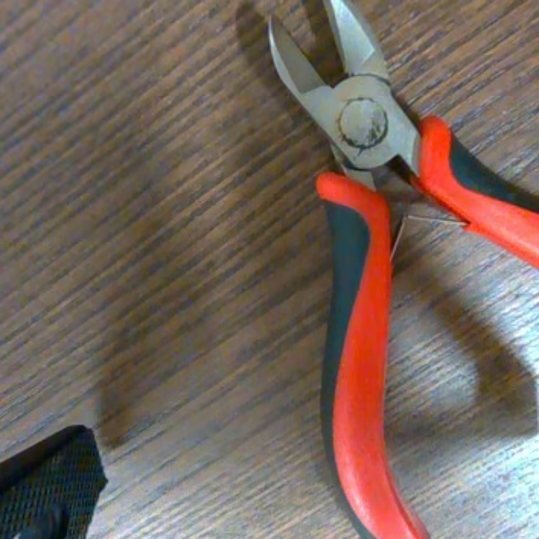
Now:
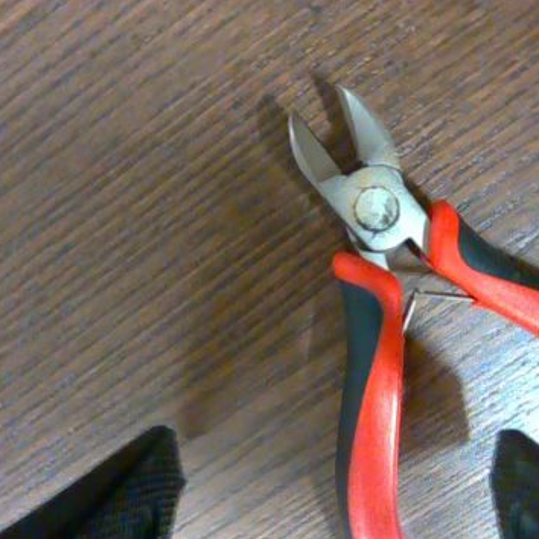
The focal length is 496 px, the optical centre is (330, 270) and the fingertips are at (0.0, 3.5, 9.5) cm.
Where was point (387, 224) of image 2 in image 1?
[374, 140]
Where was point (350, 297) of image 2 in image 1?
[335, 219]
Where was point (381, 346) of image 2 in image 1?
[368, 270]
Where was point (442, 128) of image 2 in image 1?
[434, 41]
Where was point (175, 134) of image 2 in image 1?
[147, 45]
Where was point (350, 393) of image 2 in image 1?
[336, 322]
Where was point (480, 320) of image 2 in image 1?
[472, 250]
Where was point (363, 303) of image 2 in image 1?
[348, 224]
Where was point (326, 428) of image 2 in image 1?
[311, 364]
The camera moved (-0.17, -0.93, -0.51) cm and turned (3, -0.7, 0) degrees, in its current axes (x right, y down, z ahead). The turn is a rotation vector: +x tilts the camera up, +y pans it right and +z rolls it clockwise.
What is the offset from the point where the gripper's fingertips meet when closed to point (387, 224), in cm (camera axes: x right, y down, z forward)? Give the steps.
In image 1: (374, 140)
Lens distortion: small
Corrected for the turn = (374, 140) rotated by (-3, 0.7, 0) degrees = (380, 167)
Parallax in y = 167 - 224 = -57 px
Pixels from centre = 167 - 270 = -103 px
Depth = (focal length × move down - pixels from centre × move ahead) / parallax = (496 × (-0.93) - (-103) × (-0.51)) / (-57) = (-461.28 - 52.53) / (-57) = -513.81 / (-57) = 9.0 cm
Right of the camera = (x - centre x) × depth / focal length = (387 - 330) × 9.0 / 496 = 1.0 cm
Down from the camera = (y - centre y) × depth / focal length = (224 - 270) × 9.0 / 496 = -0.8 cm
Offset = (right, down, depth) - fingertips = (1.0, -0.8, 9.0) - (0.0, 3.5, 9.5) = (1.0, -4.3, -0.5) cm
Between the fingers? no
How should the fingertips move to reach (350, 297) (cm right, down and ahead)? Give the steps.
In image 1: (335, 219)
Lens distortion: small
Corrected for the turn = (335, 219) rotated by (-3, 0.7, 0) degrees = (341, 245)
Parallax in y = 245 - 297 = -52 px
Pixels from centre = 245 - 270 = -25 px
Depth = (focal length × move down - pixels from centre × move ahead) / parallax = (496 × (-0.93) - (-25) × (-0.51)) / (-52) = (-461.28 - 12.75) / (-52) = -474.03 / (-52) = 9.1 cm
Right of the camera = (x - centre x) × depth / focal length = (350 - 330) × 9.1 / 496 = 0.4 cm
Down from the camera = (y - centre y) × depth / focal length = (297 - 270) × 9.1 / 496 = 0.5 cm
Offset = (right, down, depth) - fingertips = (0.4, 0.5, 9.1) - (0.0, 3.5, 9.5) = (0.4, -3.0, -0.4) cm
Between the fingers? no
